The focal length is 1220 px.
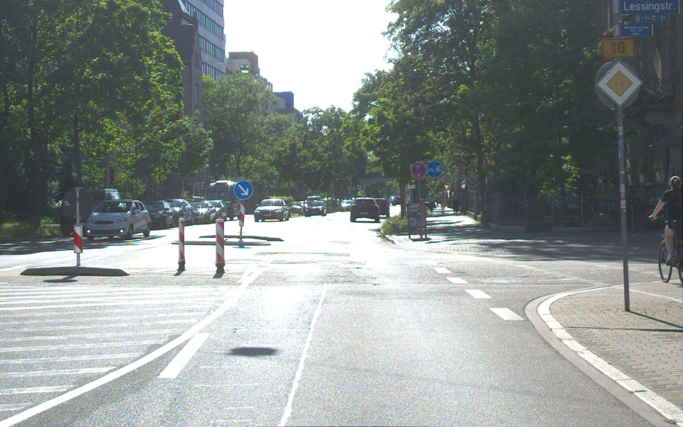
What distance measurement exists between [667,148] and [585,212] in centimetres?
534

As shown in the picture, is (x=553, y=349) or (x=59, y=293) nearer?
(x=553, y=349)

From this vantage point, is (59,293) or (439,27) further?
(439,27)

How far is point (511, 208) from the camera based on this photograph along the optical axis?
44.9m

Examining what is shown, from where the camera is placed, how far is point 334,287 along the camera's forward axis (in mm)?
19178

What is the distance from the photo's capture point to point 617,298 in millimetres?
17165

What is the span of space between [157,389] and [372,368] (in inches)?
84.0

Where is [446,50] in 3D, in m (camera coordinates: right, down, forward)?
(5.08, -7.50, 57.99)

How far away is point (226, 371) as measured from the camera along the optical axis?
34.1ft

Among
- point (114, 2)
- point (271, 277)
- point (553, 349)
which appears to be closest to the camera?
point (553, 349)

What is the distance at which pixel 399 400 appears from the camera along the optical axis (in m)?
8.96

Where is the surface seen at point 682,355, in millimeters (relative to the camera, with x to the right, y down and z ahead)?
(3160, 1332, 11206)

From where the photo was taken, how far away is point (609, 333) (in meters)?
13.1

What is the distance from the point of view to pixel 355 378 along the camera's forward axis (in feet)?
32.7

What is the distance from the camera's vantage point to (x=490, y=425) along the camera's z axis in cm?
813

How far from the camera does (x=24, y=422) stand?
7904 millimetres

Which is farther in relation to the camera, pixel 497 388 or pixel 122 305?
pixel 122 305

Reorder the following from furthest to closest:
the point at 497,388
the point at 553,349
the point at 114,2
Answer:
the point at 114,2 → the point at 553,349 → the point at 497,388

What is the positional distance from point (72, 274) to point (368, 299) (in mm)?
7111

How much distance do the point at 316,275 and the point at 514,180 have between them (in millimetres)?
29676

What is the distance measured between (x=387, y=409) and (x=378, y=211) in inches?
2642

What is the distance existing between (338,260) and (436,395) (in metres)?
17.7

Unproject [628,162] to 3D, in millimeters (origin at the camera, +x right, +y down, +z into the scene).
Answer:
(13071, -2098, 55152)
